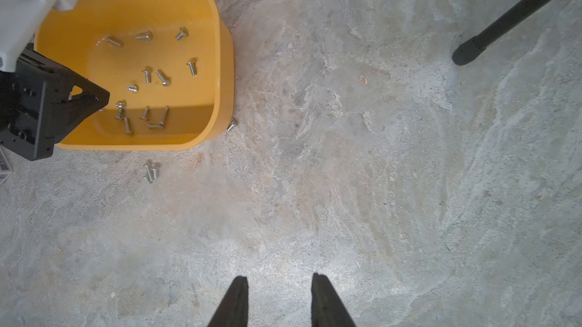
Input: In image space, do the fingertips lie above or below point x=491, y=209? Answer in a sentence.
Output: In the shot, the fingertips are below point x=491, y=209.
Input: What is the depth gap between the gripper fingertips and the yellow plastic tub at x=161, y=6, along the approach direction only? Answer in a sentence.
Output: Projected onto the approach axis, the distance from the fingertips to the yellow plastic tub at x=161, y=6 comes to 265 mm.
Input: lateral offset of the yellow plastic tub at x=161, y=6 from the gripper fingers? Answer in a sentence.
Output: To line the gripper up with the yellow plastic tub at x=161, y=6, it needs to move 144 mm to the left.
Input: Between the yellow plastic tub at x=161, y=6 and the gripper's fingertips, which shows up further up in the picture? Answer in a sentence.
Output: The yellow plastic tub at x=161, y=6 is further up in the picture.
